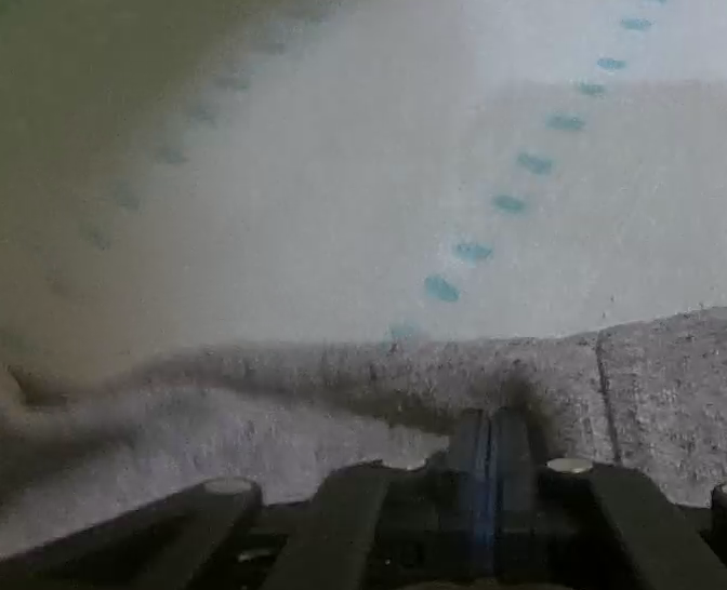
**Question:** closest to cam between the spot at [593, 195] and the spot at [207, 283]?
**Answer:** The spot at [593, 195] is closest.

**Question:** Camera-to-spot at [78, 128] range?
**Answer:** Approximately 44.6 centimeters.

**Question:** Which one is closer up, the spot at [12, 29] or the spot at [221, 498]?
**Answer:** Going with the spot at [221, 498].

